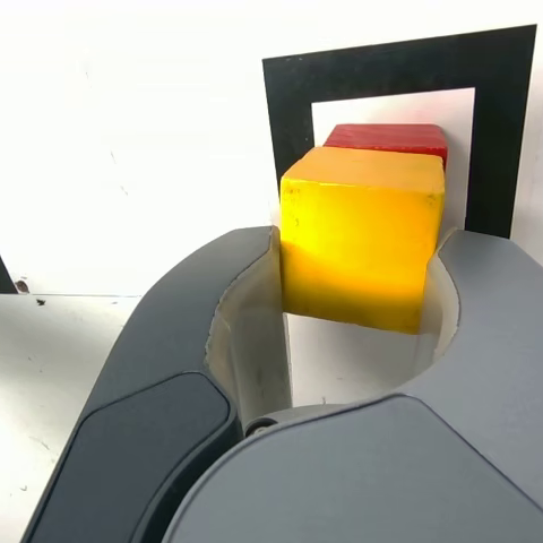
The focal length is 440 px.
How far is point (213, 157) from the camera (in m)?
0.197
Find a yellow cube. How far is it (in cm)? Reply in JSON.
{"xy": [361, 232], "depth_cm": 10.6}
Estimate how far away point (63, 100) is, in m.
0.199
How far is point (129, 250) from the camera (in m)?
0.231
